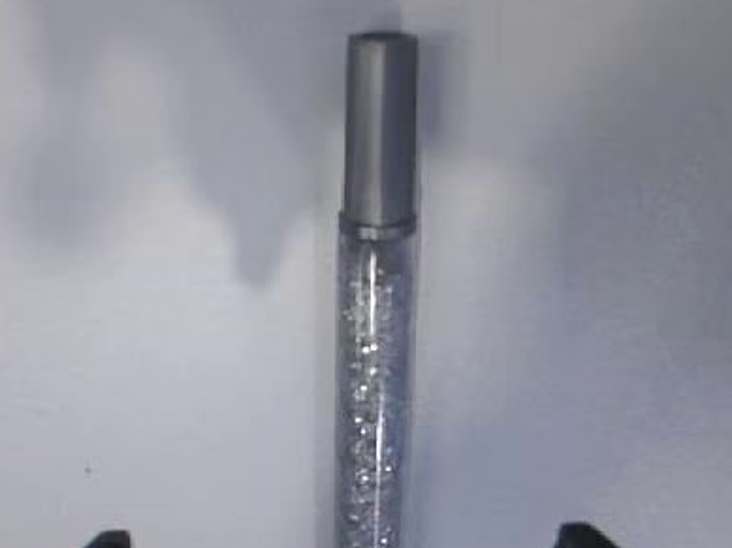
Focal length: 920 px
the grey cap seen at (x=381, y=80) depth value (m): 0.148
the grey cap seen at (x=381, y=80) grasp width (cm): 1.2
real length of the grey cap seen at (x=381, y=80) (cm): 3.1
